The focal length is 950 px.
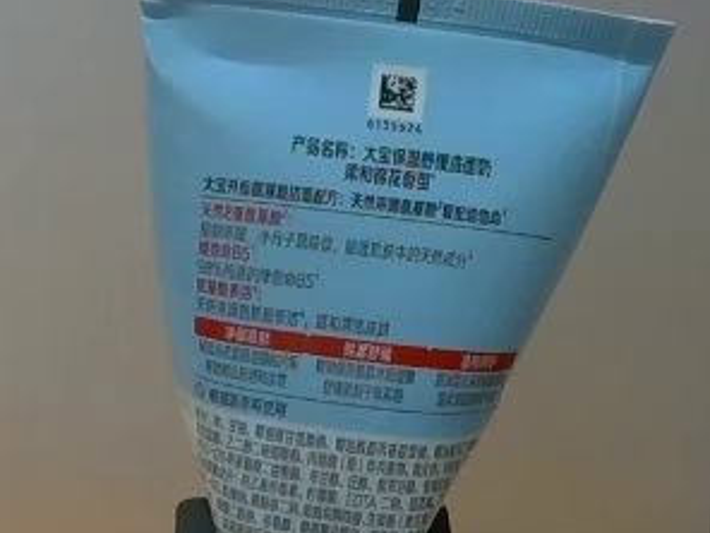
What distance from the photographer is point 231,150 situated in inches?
5.33

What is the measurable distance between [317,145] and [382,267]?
20mm

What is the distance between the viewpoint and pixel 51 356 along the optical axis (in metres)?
0.392

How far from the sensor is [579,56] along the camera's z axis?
4.85 inches

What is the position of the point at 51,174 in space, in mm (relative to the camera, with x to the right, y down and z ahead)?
(-116, -35, 355)

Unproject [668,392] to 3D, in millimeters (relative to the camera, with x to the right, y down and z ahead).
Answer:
(114, 47, 355)

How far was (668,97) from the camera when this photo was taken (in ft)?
1.023

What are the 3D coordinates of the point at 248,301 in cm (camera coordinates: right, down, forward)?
(-1.6, 0.5, 13.9)

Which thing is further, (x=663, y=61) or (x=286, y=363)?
(x=663, y=61)

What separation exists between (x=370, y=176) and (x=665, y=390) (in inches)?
10.00

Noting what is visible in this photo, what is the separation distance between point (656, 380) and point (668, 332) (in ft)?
0.066

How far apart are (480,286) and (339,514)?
0.041 metres

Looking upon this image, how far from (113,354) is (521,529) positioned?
0.185 metres

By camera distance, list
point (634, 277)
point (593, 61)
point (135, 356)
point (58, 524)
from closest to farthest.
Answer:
point (593, 61), point (634, 277), point (135, 356), point (58, 524)

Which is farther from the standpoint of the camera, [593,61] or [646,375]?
[646,375]

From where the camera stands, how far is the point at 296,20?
13.1 cm

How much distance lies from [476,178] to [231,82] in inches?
1.44

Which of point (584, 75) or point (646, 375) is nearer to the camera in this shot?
point (584, 75)

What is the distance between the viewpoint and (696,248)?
33.0 cm

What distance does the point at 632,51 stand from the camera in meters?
0.125

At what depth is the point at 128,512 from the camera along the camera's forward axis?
42.4cm

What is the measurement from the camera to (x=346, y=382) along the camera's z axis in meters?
0.140

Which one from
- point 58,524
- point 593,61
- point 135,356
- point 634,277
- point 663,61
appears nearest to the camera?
point 593,61
